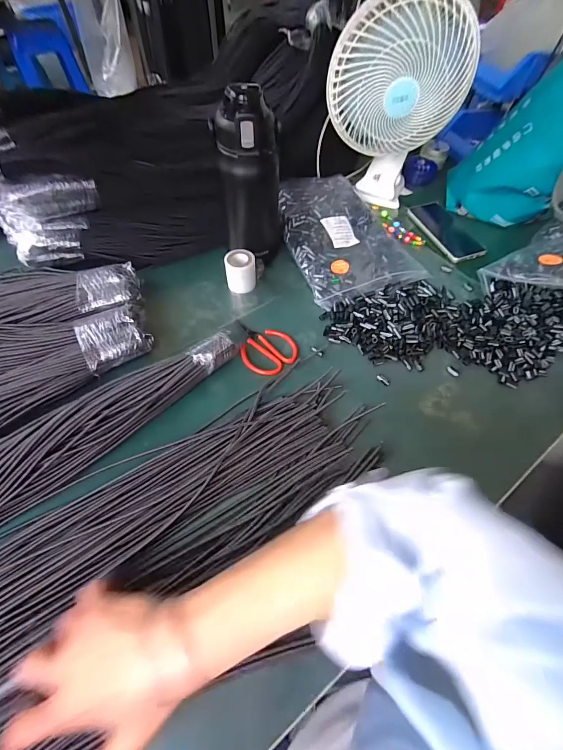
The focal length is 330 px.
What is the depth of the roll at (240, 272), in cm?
54.2
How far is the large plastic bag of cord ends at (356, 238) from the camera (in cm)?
60.0
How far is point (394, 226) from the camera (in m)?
0.647
